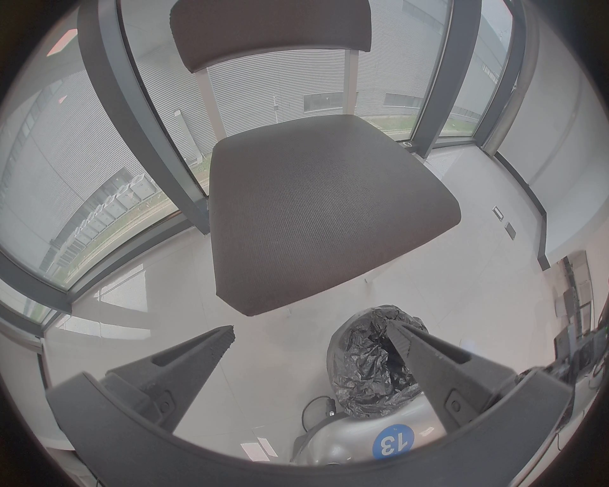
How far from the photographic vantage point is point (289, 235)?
0.606 feet

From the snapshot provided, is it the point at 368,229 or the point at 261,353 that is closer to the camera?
the point at 368,229

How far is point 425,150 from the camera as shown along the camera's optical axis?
3.040ft

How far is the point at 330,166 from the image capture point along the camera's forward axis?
0.236m

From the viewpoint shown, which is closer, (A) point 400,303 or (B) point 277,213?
(B) point 277,213

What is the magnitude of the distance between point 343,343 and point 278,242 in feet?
0.835

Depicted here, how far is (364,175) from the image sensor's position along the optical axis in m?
0.225

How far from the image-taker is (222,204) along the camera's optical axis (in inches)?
8.21

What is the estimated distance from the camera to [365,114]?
692 millimetres

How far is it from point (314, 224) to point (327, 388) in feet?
1.785

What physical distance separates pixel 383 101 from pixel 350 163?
2.718 feet

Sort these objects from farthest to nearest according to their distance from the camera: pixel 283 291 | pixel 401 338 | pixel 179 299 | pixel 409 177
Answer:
pixel 179 299
pixel 409 177
pixel 283 291
pixel 401 338

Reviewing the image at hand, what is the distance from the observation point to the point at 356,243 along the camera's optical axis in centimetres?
17.7

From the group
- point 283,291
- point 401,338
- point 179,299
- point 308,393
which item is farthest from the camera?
point 179,299

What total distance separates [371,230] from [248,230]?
5.70 inches

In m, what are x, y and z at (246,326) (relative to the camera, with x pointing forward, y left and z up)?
(0.514, 0.200, -0.288)

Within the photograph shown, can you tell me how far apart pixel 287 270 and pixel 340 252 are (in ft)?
0.195

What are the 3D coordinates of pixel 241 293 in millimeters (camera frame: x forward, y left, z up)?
(157, 63, -51)

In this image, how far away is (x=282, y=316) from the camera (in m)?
0.535

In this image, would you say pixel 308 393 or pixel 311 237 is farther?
pixel 308 393

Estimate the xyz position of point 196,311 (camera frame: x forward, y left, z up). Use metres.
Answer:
(0.528, 0.409, -0.257)

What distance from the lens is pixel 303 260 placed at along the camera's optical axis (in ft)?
0.563

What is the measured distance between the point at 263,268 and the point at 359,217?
0.126m
